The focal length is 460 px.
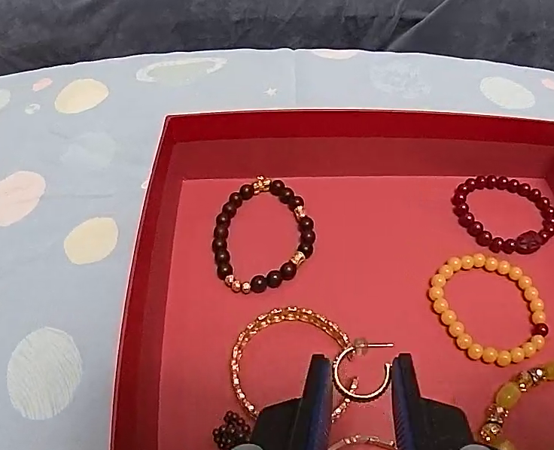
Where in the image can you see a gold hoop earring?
(359, 378)

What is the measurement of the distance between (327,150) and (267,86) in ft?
0.35

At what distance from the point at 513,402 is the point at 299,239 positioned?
0.14 metres

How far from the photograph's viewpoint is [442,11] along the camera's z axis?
2.312 feet

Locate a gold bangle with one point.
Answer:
[283,351]

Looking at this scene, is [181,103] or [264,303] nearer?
[264,303]

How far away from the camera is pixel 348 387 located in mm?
194

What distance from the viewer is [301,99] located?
326 mm

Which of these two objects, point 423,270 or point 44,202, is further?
point 44,202

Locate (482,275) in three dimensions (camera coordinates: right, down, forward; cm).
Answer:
(10.8, 2.6, 22.8)

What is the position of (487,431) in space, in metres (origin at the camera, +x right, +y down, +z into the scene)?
(0.089, 0.090, 0.172)

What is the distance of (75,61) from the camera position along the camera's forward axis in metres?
0.74

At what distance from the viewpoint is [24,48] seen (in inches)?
28.17

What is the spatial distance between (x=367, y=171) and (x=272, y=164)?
56 mm

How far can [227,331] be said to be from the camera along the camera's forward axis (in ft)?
0.70

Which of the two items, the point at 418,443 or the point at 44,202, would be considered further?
the point at 44,202

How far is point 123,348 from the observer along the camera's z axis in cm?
15.8

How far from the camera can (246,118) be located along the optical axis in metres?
0.24

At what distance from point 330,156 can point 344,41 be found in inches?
22.32
